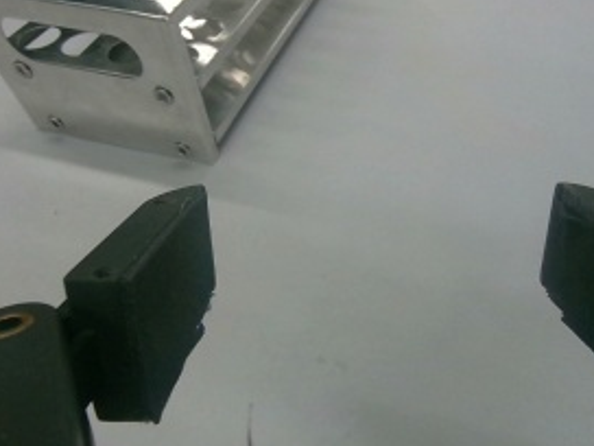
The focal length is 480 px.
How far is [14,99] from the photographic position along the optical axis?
274 mm

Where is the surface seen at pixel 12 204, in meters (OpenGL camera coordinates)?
(-0.126, 0.008, -0.224)

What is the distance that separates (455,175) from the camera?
21.0cm

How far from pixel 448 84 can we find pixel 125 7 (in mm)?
163

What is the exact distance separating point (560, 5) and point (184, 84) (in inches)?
9.95

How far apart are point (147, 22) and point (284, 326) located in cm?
11.9

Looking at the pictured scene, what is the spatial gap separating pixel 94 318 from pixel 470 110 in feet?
0.707

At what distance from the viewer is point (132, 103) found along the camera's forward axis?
21.3cm

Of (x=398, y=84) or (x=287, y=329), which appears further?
(x=398, y=84)

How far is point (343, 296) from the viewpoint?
0.179 meters

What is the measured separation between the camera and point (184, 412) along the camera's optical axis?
0.521 feet

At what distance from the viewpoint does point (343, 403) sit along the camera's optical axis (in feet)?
0.507

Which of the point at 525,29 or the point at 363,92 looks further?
the point at 525,29

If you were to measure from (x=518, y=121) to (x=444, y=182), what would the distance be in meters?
0.060

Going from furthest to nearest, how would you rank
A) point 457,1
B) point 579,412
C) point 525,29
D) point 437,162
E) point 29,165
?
point 457,1
point 525,29
point 29,165
point 437,162
point 579,412

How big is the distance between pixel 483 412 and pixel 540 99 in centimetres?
16.9

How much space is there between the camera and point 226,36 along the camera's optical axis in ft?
0.710

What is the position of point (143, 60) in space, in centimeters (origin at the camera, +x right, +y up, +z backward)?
(-5.9, 6.3, -19.0)

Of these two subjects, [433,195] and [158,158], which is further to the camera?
[158,158]

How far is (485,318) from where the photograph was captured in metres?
0.167

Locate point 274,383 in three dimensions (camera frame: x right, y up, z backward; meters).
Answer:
(-0.007, -0.054, -0.161)

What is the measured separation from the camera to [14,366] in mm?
62

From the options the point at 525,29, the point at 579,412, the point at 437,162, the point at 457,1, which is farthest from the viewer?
the point at 457,1
